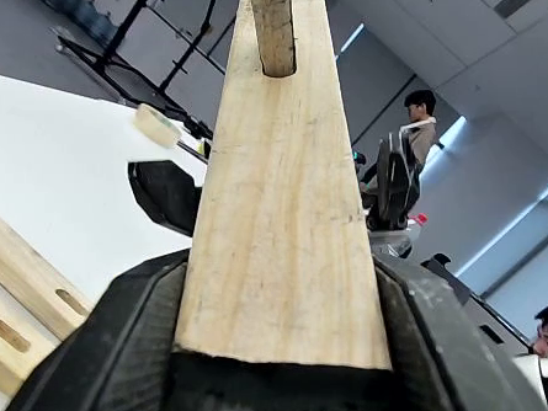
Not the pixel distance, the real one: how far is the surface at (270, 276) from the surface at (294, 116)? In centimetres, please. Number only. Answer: 5.6
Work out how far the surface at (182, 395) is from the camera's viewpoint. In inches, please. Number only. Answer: 2.5
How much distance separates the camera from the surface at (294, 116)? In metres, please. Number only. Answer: 0.116
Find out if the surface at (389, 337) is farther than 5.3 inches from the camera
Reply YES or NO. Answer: NO
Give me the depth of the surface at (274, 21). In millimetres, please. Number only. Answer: 119
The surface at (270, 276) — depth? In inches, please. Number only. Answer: 3.2
